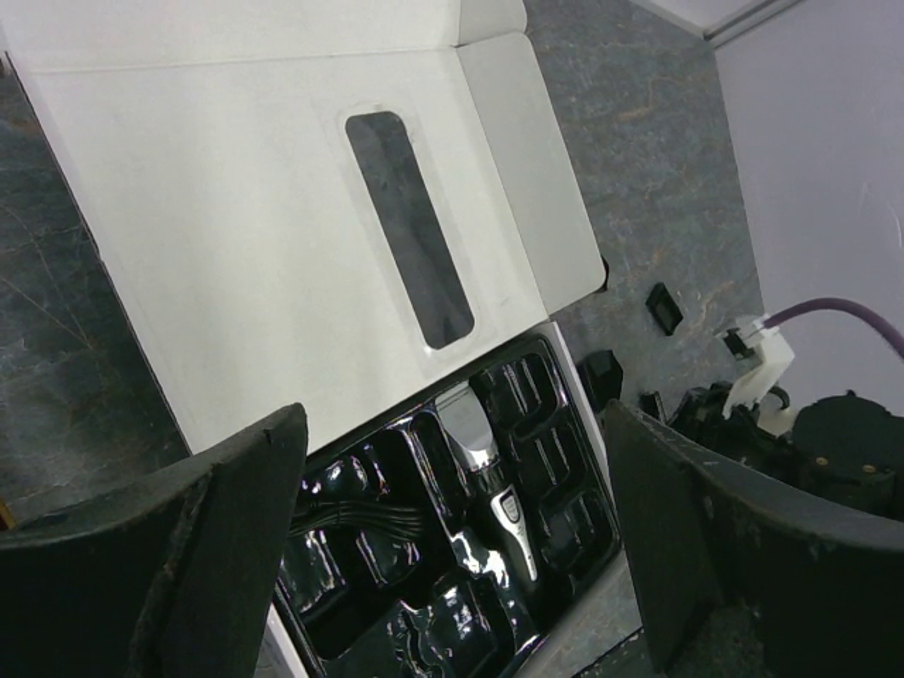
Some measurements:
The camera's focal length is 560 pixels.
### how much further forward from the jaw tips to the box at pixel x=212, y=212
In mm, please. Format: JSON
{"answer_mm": 143}

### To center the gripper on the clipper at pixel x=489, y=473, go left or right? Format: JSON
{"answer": "right"}

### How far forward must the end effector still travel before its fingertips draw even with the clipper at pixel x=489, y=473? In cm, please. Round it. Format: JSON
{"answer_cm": 9}

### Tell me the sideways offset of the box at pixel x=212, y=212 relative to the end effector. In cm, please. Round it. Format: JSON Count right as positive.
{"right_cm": -12}

